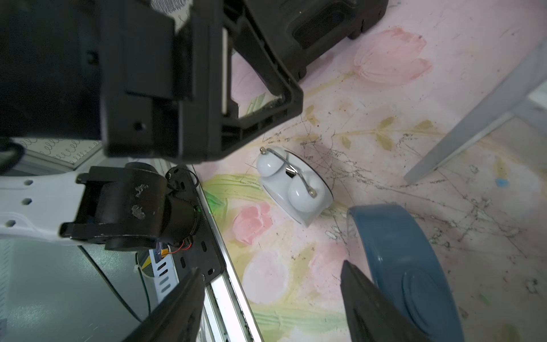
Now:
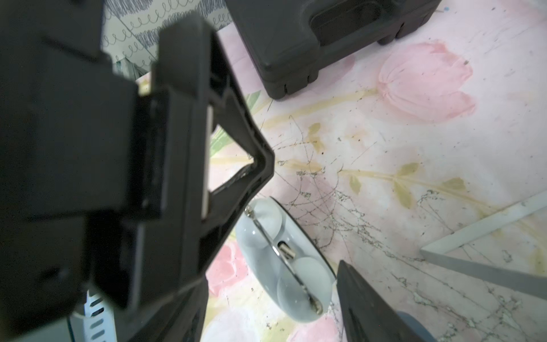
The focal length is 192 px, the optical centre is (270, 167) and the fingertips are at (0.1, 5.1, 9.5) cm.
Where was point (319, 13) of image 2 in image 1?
[299, 26]
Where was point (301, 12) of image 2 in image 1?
[286, 28]
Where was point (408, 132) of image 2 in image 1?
[382, 96]
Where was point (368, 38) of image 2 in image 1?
[338, 36]
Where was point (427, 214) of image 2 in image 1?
[406, 151]
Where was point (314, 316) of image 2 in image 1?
[313, 201]
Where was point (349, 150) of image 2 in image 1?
[338, 119]
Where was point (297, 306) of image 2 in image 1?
[298, 196]
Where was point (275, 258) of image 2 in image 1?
[285, 175]
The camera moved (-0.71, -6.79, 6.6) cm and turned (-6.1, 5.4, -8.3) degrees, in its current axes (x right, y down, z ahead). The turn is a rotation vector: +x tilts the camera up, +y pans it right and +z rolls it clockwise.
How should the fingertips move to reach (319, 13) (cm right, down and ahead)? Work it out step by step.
Same point in image 1: (299, 26)
Lens distortion: small, but non-square pixels can throw off triangulation
Depth by eye ~ 21.5 cm
Right of the camera ~ 5.5 cm
Down from the camera ~ -16.1 cm
Offset = (right, down, depth) - fingertips = (5.5, -16.1, 21.5) - (0.1, 5.1, 9.5) = (5.4, -21.2, 12.0) cm
If I closed now, would that point be between the fingertips? no
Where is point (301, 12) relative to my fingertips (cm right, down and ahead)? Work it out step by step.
Same point in image 1: (286, 28)
Lens distortion: small, but non-square pixels can throw off triangulation
Depth by eye ~ 21.5 cm
Right of the camera ~ 3.4 cm
Down from the camera ~ -16.2 cm
Offset = (right, down, depth) - fingertips = (3.4, -16.2, 21.5) - (0.1, 5.1, 9.5) = (3.3, -21.3, 12.0) cm
If I closed now, would that point be between the fingertips? no
